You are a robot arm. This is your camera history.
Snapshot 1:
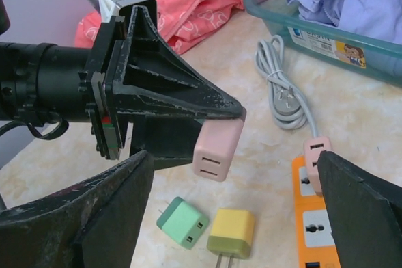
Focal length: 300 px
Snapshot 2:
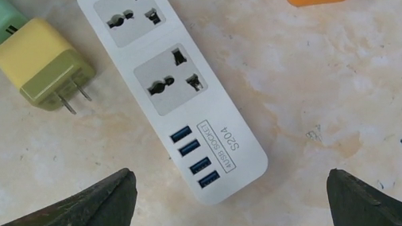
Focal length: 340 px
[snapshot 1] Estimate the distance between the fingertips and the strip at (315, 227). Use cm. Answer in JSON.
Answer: {"value_cm": 16.8}
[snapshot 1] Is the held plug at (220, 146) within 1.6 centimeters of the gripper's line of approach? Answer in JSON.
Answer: {"value": false}
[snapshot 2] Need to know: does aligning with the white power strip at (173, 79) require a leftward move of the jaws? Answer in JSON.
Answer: {"value": true}
